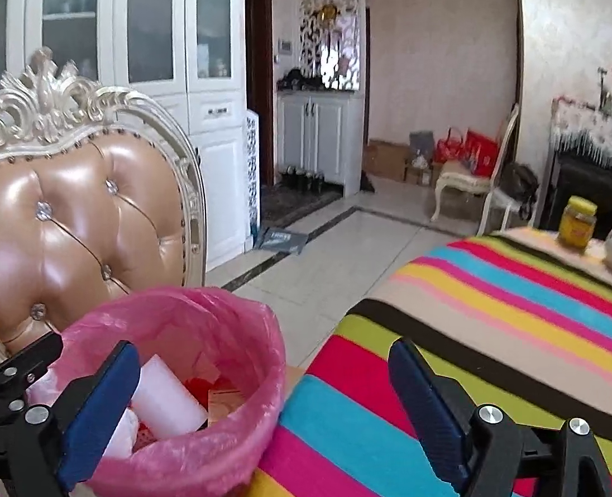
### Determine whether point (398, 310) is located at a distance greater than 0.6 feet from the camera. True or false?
True.

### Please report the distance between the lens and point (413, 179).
Point (413, 179) sits about 12.8 feet away.

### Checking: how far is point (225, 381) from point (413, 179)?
They're about 12.9 feet apart.

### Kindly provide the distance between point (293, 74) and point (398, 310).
11.1 feet or so.

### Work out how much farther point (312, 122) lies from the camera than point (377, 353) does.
Depth difference is 9.3 feet.

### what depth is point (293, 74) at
The depth is 10.6 feet.

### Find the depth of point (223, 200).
Its depth is about 6.2 feet.

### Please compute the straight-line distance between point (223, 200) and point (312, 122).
Approximately 5.5 feet.

